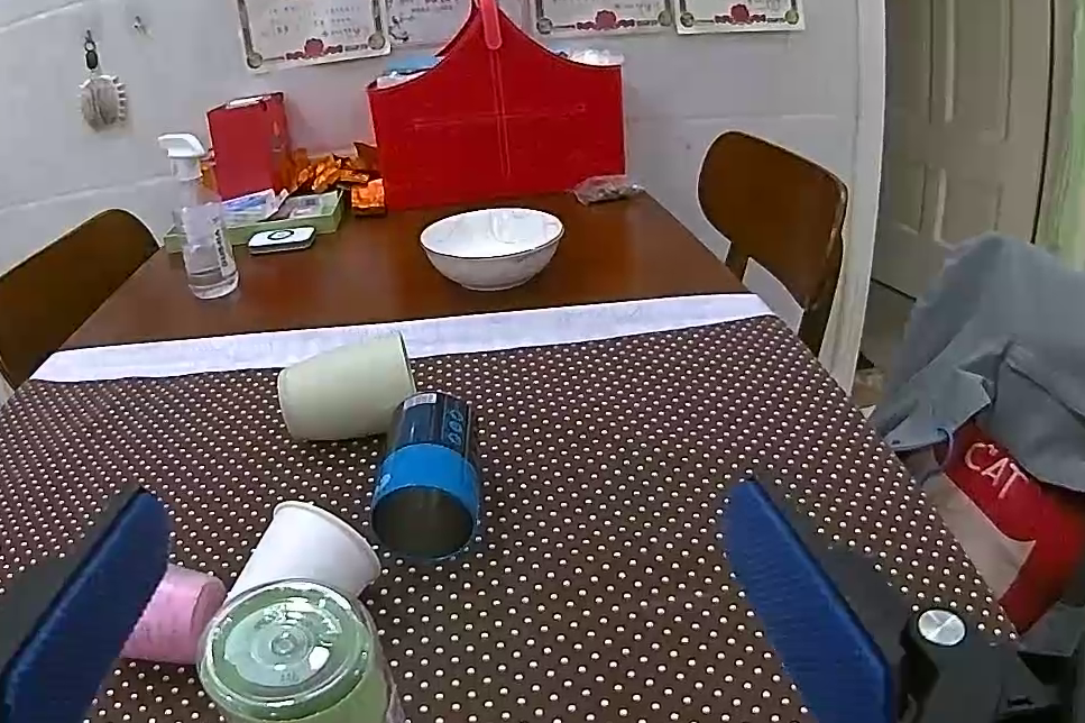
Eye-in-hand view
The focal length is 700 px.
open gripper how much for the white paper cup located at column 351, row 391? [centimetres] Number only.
7.0

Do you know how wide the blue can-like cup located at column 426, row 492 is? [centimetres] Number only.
6.2

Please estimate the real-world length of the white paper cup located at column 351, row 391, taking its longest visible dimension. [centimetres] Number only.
10.6

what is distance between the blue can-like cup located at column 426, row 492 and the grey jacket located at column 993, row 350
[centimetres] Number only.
57.8

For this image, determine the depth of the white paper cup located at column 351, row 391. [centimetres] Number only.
52.8

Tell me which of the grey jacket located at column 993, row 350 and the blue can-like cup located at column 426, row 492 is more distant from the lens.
grey jacket

